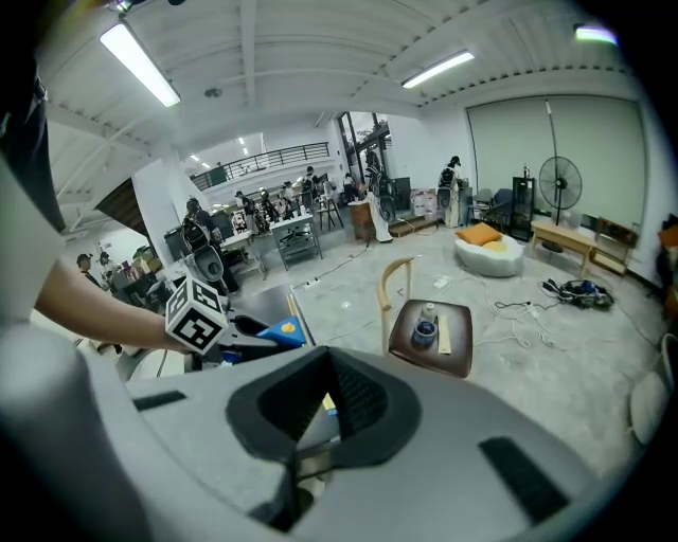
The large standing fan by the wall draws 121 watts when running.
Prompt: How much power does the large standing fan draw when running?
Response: The fan draws 121 watts when running.

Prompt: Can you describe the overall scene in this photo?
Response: This is a wide fisheye view of a large indoor workspace with a pale floor, white walls and bright ceiling lights. A gripper fills the foreground, with a person's arm on the left and a wooden chair with a dark seat near the middle. Further back there are desks, people, equipment, a large fan and some cables on the floor.

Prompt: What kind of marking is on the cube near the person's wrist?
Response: Black-and-white square marker patterns

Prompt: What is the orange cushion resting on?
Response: A white rounded seat

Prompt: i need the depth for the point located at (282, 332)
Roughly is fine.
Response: 0.3 m from the camera.

